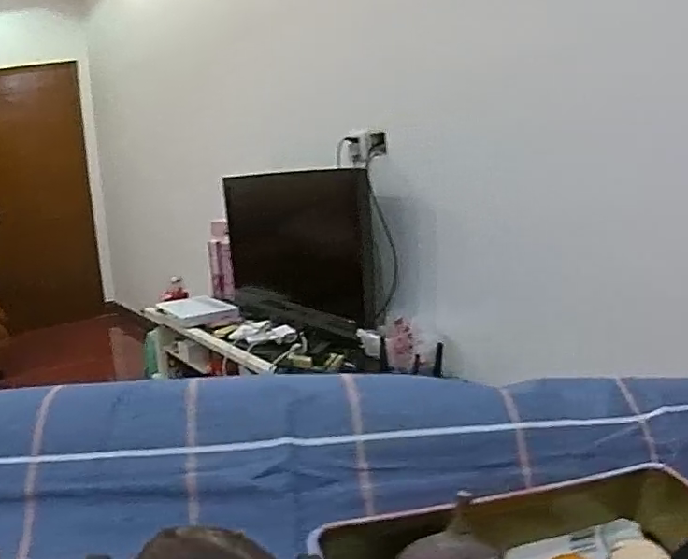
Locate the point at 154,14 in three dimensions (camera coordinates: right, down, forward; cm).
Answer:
(-92.7, -153.8, 285.9)

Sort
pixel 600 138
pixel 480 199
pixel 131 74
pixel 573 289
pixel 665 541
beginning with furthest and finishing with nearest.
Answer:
pixel 131 74 > pixel 480 199 > pixel 573 289 > pixel 600 138 > pixel 665 541

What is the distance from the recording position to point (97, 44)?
147.80 inches

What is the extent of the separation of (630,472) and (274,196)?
1.688 meters

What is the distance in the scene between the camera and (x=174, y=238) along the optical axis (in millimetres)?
3063

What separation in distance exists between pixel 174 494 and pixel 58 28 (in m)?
4.634

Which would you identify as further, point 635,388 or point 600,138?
point 600,138

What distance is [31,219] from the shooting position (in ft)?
12.495

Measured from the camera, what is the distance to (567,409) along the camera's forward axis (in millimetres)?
314

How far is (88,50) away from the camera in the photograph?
3.957 meters

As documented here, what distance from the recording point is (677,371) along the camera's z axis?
1.024 meters

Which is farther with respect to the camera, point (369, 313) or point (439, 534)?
point (369, 313)

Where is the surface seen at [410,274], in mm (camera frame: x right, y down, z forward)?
(192, -19, 1646)

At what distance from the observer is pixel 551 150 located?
1228 mm

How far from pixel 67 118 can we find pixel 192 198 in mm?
1937

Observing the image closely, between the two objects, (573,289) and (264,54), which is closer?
(573,289)

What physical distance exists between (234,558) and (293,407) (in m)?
0.213

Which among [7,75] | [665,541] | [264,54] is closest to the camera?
[665,541]

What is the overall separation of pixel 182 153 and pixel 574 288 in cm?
216.7

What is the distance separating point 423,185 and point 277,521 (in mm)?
1386

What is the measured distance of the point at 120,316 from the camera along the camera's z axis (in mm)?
4108

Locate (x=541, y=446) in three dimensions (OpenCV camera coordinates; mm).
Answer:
(112, 84, 295)

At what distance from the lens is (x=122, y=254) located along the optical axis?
3.902 metres
